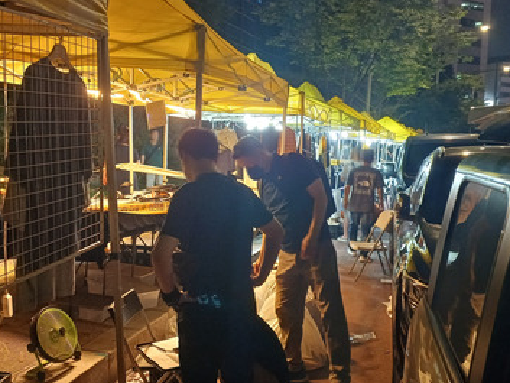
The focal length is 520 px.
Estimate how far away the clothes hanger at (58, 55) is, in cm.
298.4
